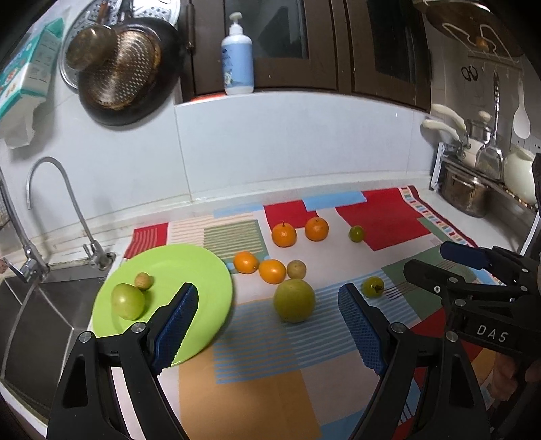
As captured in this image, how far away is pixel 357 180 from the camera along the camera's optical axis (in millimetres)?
468

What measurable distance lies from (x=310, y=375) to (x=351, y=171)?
1.468 feet

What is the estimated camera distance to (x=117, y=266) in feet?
1.05

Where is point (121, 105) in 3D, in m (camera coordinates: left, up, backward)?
(0.256, 0.218, -0.246)

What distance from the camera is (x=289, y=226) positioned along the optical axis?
33.8 cm

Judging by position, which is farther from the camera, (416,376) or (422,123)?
(422,123)

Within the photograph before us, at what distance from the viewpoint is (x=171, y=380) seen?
0.16 metres

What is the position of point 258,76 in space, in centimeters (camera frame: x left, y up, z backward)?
(2.0, 33.7, -36.6)

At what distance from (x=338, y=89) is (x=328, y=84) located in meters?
0.03

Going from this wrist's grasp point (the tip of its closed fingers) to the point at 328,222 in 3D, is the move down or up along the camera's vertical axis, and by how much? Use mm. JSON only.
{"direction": "up", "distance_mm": 50}

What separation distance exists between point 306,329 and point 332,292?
0.07 metres

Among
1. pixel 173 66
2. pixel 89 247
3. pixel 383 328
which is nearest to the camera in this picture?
pixel 383 328

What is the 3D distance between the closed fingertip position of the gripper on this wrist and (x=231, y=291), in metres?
0.13

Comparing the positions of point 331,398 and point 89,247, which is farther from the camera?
point 89,247

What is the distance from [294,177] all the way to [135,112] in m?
0.36

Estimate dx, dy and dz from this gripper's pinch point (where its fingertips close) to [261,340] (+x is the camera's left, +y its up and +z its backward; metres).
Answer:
(0.007, -0.088, -0.078)

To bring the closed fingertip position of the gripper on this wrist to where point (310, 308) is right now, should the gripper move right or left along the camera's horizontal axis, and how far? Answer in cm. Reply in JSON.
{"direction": "right", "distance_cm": 4.7}

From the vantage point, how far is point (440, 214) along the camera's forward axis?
408 mm

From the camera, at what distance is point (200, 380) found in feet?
0.54

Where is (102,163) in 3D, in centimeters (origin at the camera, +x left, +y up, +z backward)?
(35.0, 14.0, -32.1)

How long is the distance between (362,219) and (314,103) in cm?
26.1

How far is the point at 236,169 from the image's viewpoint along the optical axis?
16.11 inches

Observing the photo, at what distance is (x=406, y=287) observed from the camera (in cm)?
24.7

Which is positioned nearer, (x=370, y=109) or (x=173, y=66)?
(x=173, y=66)

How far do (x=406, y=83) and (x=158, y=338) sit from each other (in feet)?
2.49

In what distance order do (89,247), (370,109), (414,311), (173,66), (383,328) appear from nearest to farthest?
(383,328)
(414,311)
(173,66)
(89,247)
(370,109)

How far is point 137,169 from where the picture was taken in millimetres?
353
